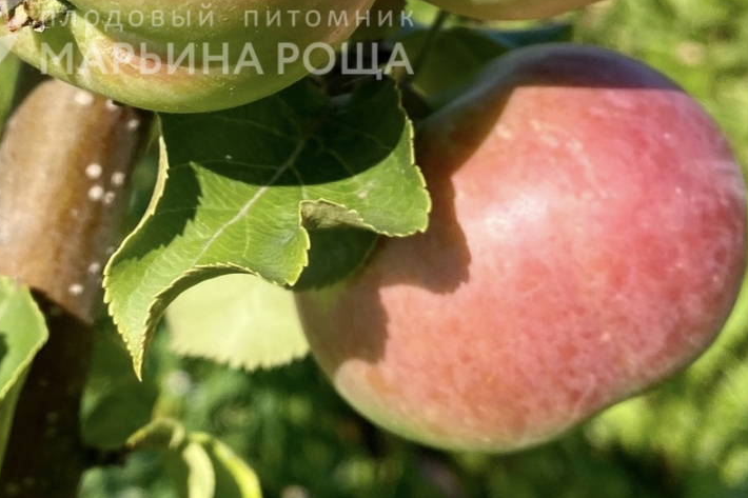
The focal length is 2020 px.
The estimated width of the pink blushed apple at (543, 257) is 3.2 in.
